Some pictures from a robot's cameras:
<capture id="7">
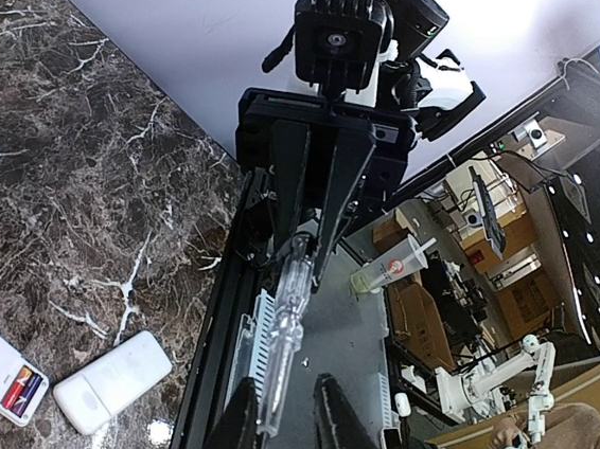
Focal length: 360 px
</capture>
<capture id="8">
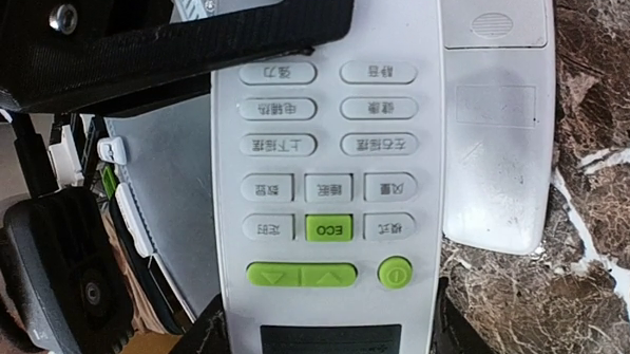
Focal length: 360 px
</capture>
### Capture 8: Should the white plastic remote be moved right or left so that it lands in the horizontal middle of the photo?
Left.

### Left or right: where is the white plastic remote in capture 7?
Left.

